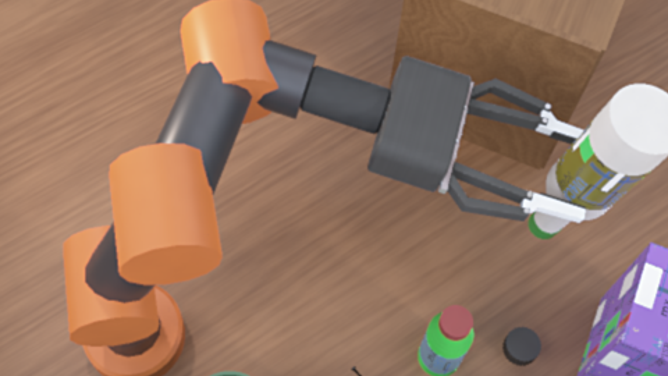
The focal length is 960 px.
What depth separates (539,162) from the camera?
1.08 m

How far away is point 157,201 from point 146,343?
28.1cm

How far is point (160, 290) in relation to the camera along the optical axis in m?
0.98

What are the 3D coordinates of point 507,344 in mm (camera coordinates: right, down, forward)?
(175, 158, 989)

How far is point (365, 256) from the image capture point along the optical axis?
1.04m

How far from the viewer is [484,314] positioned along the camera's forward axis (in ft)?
3.35

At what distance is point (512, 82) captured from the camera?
0.97 m

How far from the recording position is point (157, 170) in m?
0.71

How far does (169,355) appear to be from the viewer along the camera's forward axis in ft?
3.13

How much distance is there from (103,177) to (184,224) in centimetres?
40.5

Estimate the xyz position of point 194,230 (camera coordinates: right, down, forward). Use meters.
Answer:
(-0.102, 0.031, 0.698)

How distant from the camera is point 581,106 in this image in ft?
3.71

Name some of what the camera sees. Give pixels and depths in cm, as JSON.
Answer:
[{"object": "box", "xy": [647, 327], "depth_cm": 85.3}, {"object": "cap", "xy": [522, 346], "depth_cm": 98.9}, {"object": "bottle", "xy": [613, 153], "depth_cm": 74.9}]
